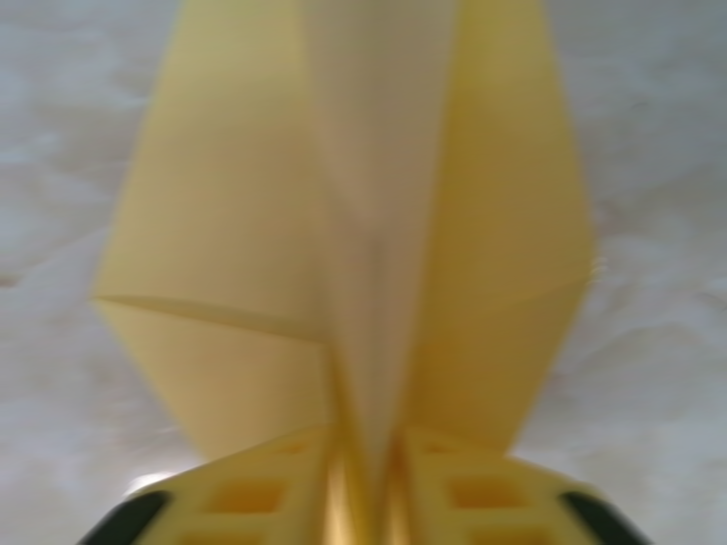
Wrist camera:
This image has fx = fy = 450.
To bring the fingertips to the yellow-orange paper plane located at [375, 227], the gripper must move 0.2 centimetres right, 3.7 centimetres up and 3.0 centimetres forward.
